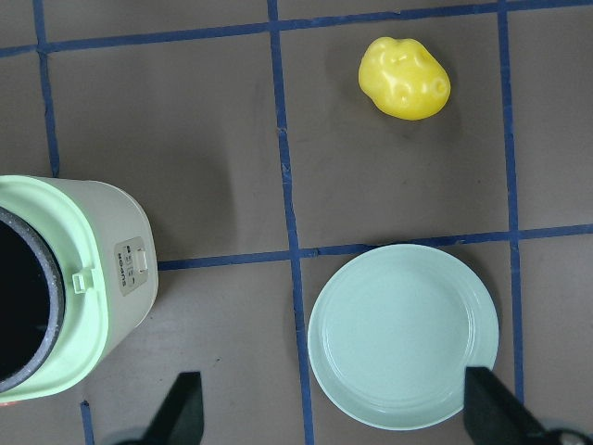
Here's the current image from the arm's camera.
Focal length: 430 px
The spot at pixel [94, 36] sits 0.446 meters from the camera.
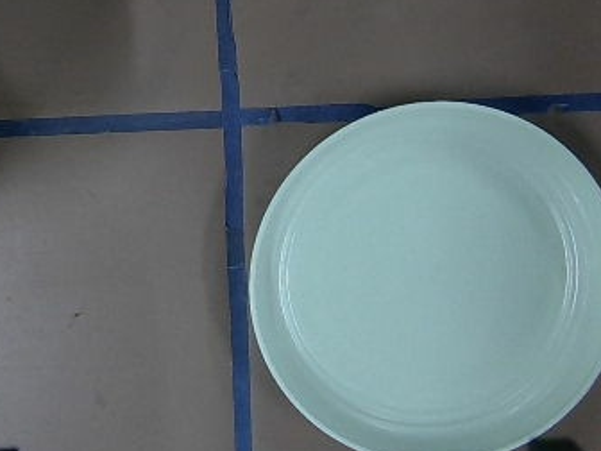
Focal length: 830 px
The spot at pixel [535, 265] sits 0.484 meters from the camera.
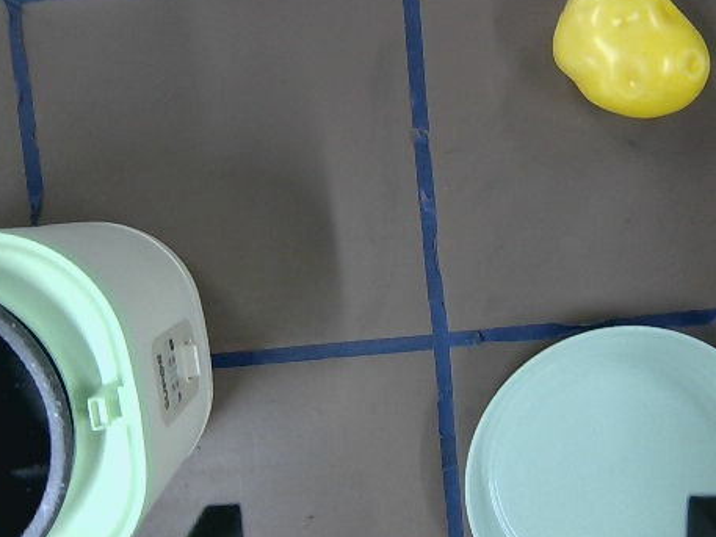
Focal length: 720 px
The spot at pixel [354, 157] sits 0.455 meters from the camera.
